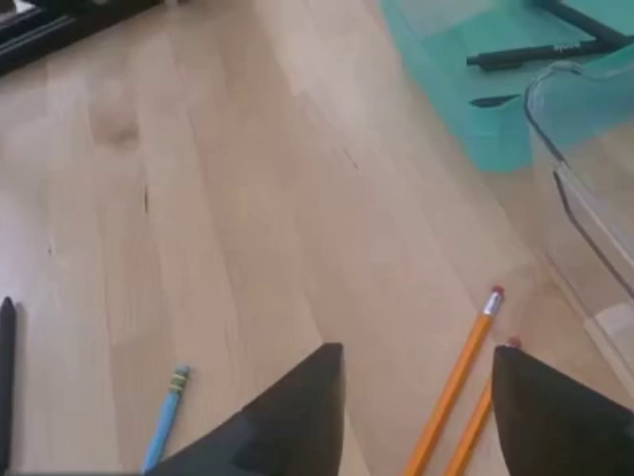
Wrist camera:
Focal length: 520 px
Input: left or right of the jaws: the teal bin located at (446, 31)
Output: right
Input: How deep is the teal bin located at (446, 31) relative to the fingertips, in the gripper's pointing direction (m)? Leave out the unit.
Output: 0.389
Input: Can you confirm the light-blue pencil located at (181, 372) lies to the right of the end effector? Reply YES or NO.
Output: NO
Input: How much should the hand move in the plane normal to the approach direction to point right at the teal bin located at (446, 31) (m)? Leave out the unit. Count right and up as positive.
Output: (0.049, 0.106)
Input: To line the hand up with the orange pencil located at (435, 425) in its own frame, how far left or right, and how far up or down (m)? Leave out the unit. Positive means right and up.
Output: (0.022, -0.108)
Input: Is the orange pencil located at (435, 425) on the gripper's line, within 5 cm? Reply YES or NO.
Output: NO
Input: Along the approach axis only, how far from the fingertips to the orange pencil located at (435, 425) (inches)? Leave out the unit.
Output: 5.4
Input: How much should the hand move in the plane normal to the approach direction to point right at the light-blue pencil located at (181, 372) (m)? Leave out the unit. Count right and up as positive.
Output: (-0.133, -0.108)
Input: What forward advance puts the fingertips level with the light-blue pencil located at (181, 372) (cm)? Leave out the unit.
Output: 19.3
